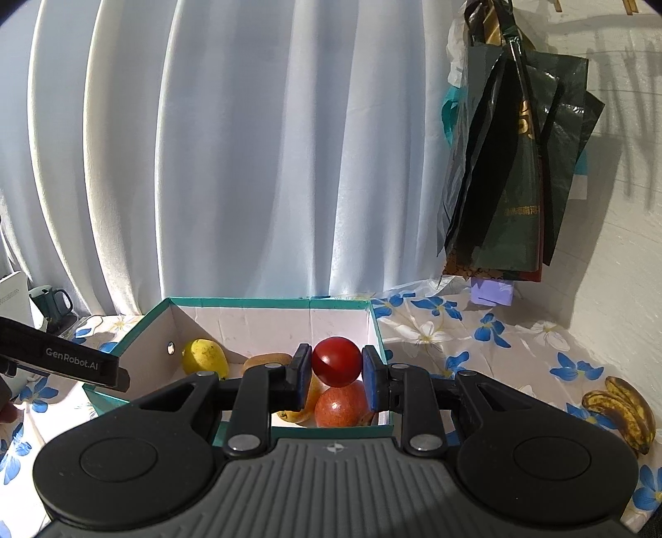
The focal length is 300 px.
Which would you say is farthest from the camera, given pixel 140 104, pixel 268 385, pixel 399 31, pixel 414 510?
pixel 399 31

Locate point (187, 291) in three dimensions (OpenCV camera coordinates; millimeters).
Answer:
(-291, 25, 560)

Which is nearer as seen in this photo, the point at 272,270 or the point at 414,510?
the point at 414,510

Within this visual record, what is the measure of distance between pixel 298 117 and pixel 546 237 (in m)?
0.45

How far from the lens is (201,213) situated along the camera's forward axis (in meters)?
0.51

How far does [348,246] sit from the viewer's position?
1.999 ft

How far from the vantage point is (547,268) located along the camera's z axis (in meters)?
0.53

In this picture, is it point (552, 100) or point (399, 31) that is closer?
point (552, 100)

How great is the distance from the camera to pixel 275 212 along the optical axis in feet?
1.84

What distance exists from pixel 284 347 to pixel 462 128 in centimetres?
39.8

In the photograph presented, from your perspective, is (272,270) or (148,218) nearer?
(148,218)

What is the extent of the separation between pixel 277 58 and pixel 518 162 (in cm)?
42.6

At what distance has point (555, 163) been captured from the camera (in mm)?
322

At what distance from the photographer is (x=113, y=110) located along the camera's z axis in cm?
37.6

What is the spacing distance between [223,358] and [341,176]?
38.0cm

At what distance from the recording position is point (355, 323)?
0.40m

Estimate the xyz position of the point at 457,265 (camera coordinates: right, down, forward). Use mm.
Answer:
(201, -22, 481)

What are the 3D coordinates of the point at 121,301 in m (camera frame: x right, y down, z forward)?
(-0.443, 0.047, 0.530)

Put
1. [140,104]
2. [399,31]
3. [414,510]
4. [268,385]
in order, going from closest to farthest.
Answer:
[414,510], [268,385], [140,104], [399,31]

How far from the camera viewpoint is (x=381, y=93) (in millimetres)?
486

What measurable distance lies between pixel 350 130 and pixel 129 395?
0.54m

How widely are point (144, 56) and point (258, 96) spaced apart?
237mm

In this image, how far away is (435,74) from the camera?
18.78 inches
